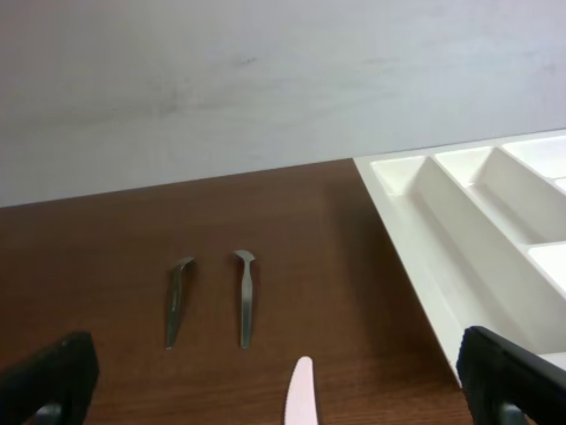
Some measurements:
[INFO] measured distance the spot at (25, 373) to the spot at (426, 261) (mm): 363
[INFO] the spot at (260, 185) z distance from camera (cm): 57.7
